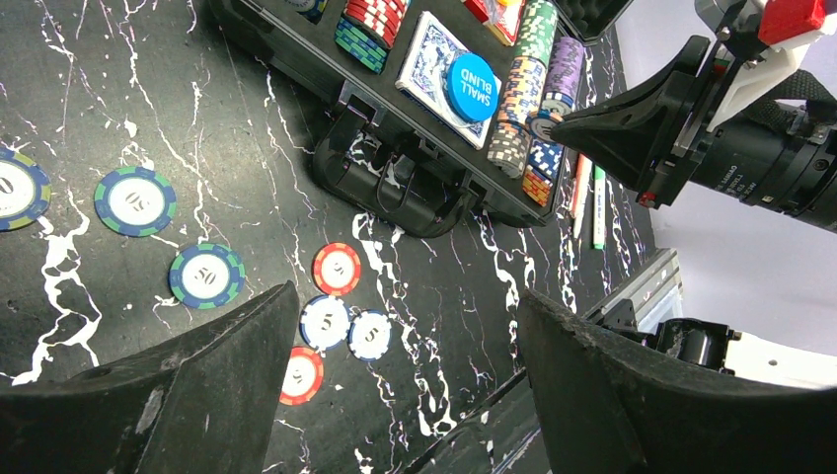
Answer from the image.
Along the gripper's pointing direction, the thin round chip near (25, 182) lies ahead of the fingertips by seven centimetres.
From the fingertips, the distance to the moulded black handle comes to eighteen centimetres.
Centering the tool tip on the thin round chip near (25, 182) calls for a sideways translation of nineteen centimetres to the left.
